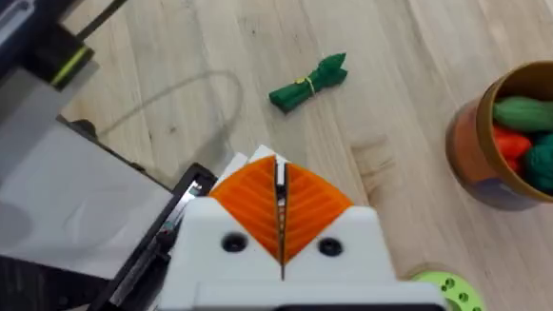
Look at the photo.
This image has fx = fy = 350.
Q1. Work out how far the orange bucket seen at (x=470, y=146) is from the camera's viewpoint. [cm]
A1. 36.2 centimetres

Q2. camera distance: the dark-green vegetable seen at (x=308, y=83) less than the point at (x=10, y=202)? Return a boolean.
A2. false

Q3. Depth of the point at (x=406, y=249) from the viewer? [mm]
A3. 395 millimetres

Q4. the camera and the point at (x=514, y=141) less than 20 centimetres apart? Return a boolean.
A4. false

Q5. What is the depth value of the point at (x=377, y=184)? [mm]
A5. 411 millimetres

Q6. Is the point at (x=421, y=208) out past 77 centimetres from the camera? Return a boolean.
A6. false

